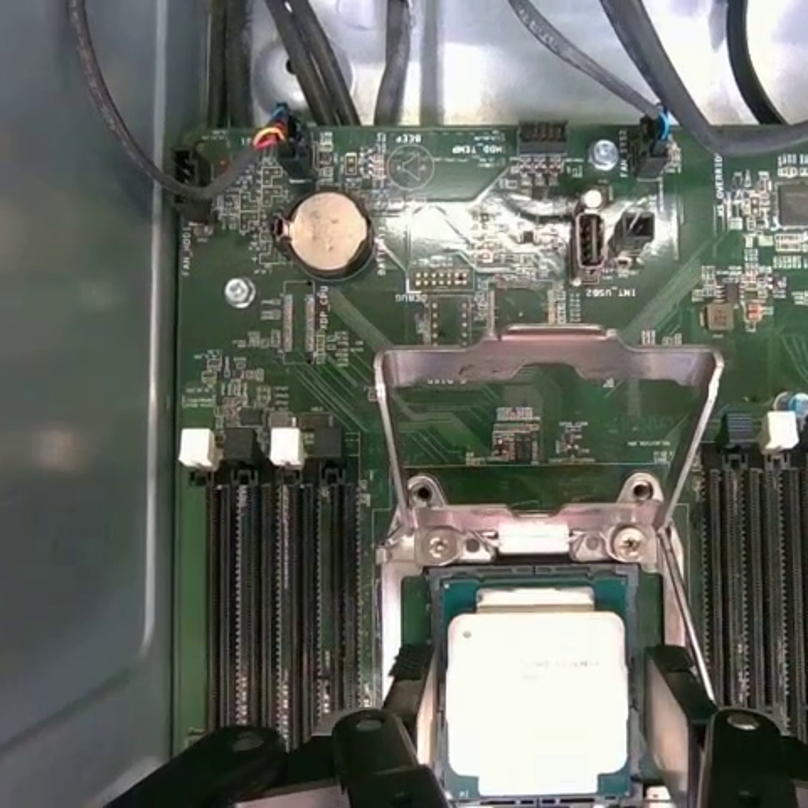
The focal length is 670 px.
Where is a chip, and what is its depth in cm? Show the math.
Pixel: (797, 197)
Edge pixels: (799, 184), (799, 226)
Apparent size = 226 - 184 = 42 px
Actual size ~ 1.1 cm
Distance from the camera = focal length * actual size / apparent size = 670 * 1.1 / 42 = 17.5 cm
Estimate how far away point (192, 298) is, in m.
0.171
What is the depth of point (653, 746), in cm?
14.5
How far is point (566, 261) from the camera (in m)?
0.173
